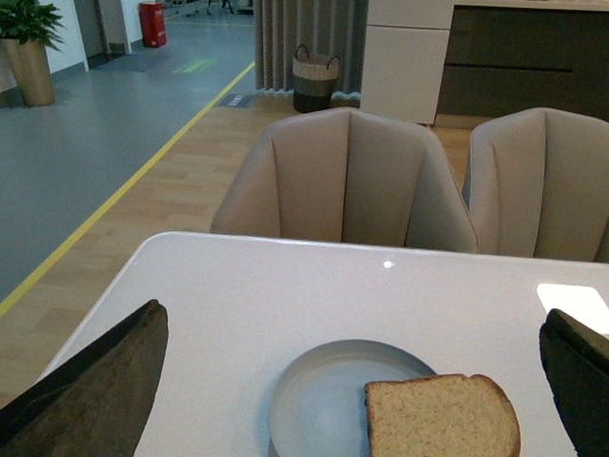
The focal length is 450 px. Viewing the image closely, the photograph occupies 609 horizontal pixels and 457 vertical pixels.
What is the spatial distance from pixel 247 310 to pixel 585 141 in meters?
0.744

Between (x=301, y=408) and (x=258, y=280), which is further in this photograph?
(x=258, y=280)

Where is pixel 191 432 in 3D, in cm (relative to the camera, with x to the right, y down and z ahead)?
(-11.7, 21.1, 46.9)

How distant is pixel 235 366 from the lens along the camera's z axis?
0.545 metres

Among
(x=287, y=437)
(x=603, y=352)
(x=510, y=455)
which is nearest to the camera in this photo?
(x=603, y=352)

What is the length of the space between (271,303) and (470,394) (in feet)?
0.985

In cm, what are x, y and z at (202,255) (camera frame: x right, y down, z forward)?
(-17.0, 4.6, 76.0)

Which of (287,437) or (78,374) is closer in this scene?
(78,374)

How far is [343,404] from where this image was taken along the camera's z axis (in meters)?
0.491

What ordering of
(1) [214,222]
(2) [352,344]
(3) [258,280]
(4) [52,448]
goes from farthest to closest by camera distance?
1. (1) [214,222]
2. (3) [258,280]
3. (2) [352,344]
4. (4) [52,448]

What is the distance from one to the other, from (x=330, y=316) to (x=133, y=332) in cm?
55.5

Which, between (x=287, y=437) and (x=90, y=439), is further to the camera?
(x=287, y=437)

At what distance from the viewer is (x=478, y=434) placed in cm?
40.9

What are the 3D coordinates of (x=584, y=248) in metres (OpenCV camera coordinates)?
(0.584, 0.043, 0.930)

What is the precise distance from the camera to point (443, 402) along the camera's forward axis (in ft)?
1.459

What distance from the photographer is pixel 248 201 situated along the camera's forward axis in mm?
826

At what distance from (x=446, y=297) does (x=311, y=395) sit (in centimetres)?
27.0

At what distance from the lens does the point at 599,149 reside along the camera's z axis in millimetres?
884

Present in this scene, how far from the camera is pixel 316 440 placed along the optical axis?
0.454 m

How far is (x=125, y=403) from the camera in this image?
0.259ft

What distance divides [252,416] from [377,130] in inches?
21.91

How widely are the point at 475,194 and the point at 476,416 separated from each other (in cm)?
49.8

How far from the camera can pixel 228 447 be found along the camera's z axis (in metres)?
0.453
